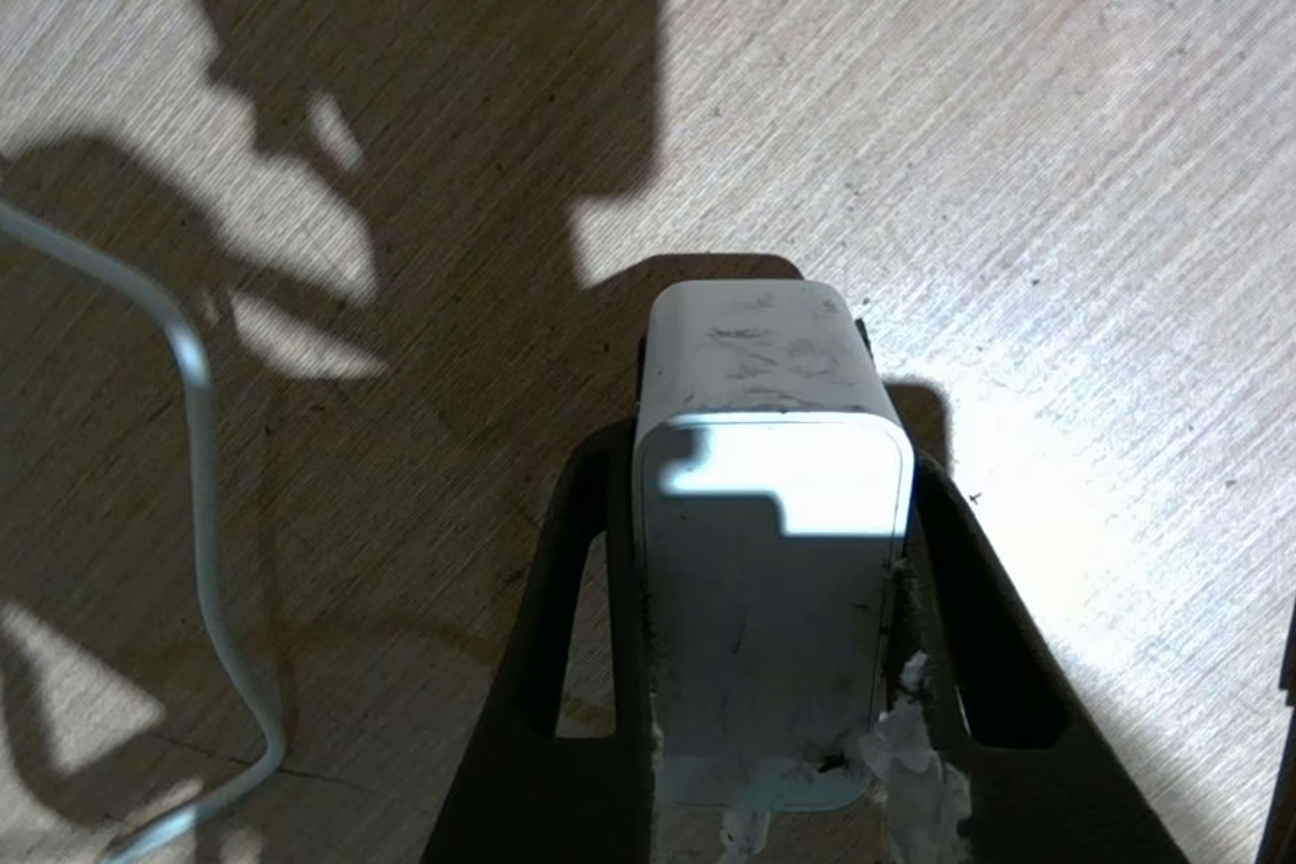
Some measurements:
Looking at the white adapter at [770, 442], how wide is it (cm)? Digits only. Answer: 3.0
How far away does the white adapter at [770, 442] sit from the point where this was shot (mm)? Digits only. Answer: 103
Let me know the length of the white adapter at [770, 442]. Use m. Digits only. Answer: 0.071
